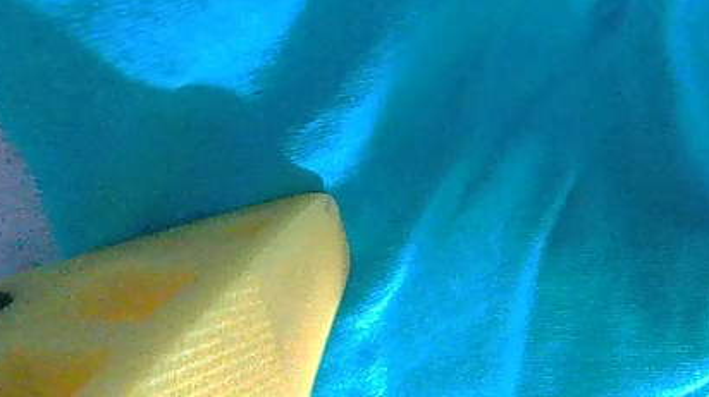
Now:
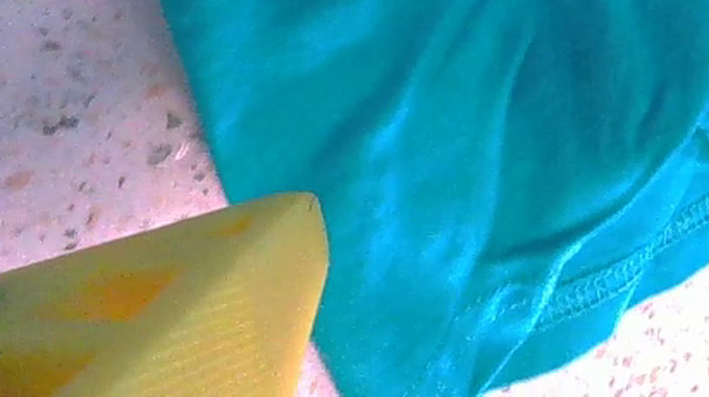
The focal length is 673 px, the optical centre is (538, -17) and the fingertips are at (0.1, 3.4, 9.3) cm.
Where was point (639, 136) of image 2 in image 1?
out of view
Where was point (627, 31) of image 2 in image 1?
[707, 181]
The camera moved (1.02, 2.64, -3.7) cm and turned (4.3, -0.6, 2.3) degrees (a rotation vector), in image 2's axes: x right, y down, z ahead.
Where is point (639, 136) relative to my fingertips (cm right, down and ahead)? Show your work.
Same point in image 1: out of view, so can't triangulate
Estimated depth ≈ 14.4 cm
Right of the camera = (x - centre x) * depth / focal length = (639 - 538) * 14.4 / 673 = 2.2 cm
Down from the camera = (y - centre y) * depth / focal length = (136 - (-17)) * 14.4 / 673 = 3.3 cm
Offset = (right, down, depth) - fingertips = (2.2, 3.3, 14.4) - (0.1, 3.4, 9.3) = (2.1, -0.1, 5.1) cm
Between the fingers? no
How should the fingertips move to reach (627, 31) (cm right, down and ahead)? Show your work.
Same point in image 1: (707, 181)
Lens distortion: small
With the camera's turn undone = (707, 181) rotated by (-4.3, 0.6, -2.3) degrees = (728, 230)
Parallax in y = 230 - 31 = 199 px
Pixels from centre = 230 - (-17) = 247 px
Depth = (focal length * move down - pixels from centre * move ahead) / parallax = (673 * 2.64 - 247 * (-3.7)) / 199 = (1776.72 - (-913.9)) / 199 = 2690.62 / 199 = 13.5 cm
Right of the camera = (x - centre x) * depth / focal length = (627 - 538) * 13.5 / 673 = 1.8 cm
Down from the camera = (y - centre y) * depth / focal length = (31 - (-17)) * 13.5 / 673 = 1.0 cm
Offset = (right, down, depth) - fingertips = (1.8, 1.0, 13.5) - (0.1, 3.4, 9.3) = (1.7, -2.4, 4.2) cm
Between the fingers? no
